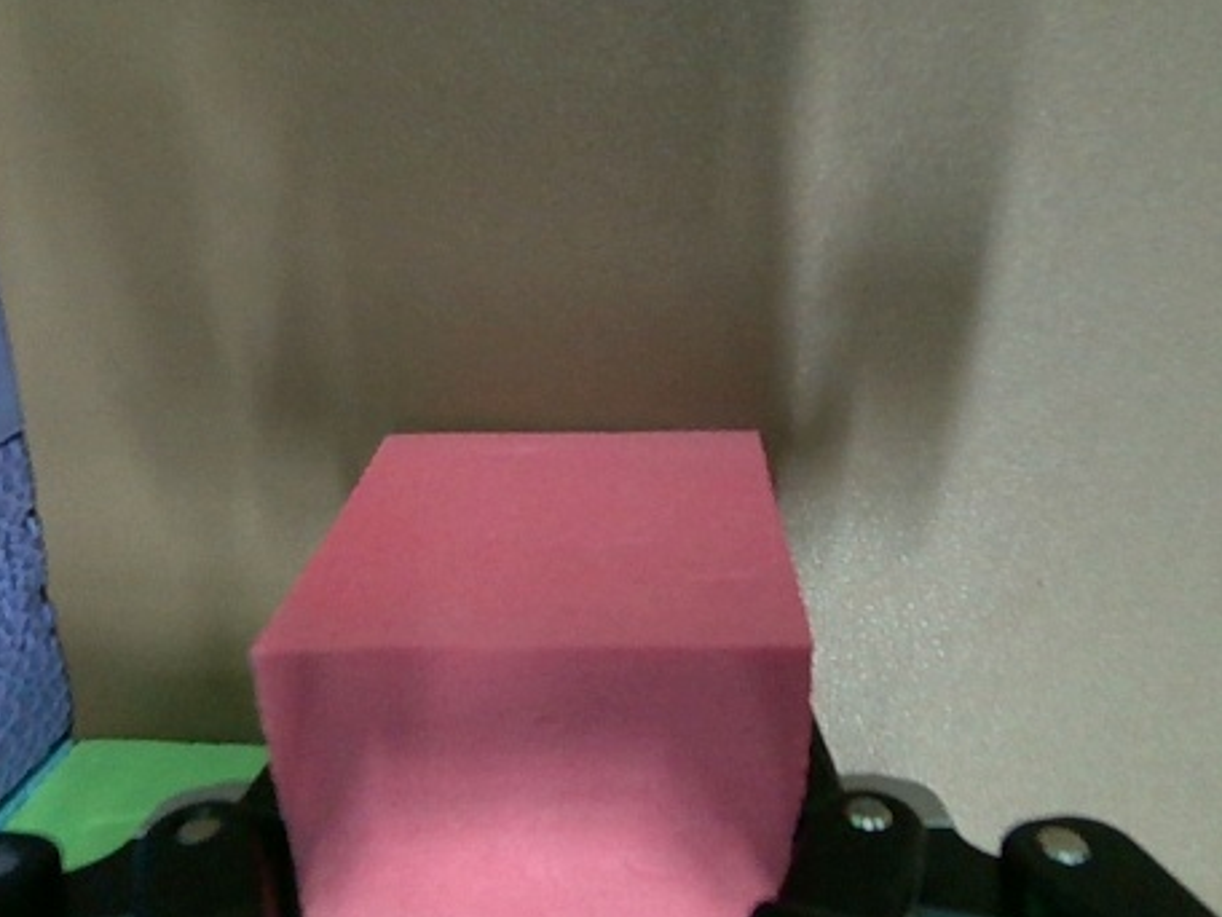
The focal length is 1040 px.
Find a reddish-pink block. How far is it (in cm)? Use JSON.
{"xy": [534, 663], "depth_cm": 10.7}
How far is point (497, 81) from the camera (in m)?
0.154
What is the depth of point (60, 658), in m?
0.188
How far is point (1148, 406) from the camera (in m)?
0.160
